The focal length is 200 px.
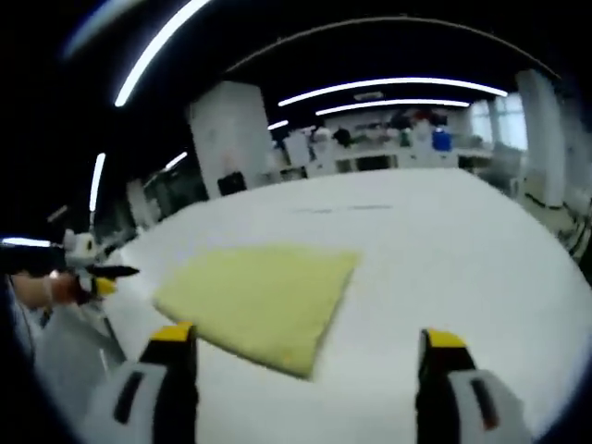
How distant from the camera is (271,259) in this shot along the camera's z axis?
36.7 cm

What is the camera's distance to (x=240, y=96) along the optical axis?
8.084 ft

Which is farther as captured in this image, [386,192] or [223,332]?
[386,192]

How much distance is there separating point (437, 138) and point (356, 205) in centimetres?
233.7

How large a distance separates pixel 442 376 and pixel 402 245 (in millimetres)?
290

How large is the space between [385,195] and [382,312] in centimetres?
46.5

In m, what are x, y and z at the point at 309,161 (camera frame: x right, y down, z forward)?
(0.060, -1.042, 2.478)

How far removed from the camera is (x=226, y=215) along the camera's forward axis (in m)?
0.825

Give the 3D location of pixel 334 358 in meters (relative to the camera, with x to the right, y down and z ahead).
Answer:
(0.029, 0.119, 0.165)

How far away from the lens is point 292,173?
3.118 meters

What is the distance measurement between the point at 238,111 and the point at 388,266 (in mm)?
3238

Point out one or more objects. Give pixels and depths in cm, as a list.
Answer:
- white pillar [227,139]: 251.0 cm
- garment [262,300]: 26.6 cm

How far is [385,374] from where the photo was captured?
13.4 centimetres

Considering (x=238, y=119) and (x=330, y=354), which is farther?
(x=238, y=119)

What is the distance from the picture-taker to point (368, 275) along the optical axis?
0.882 feet

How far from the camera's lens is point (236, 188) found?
263.1 cm

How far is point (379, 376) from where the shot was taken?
0.438 ft

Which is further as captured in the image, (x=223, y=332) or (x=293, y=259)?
(x=293, y=259)
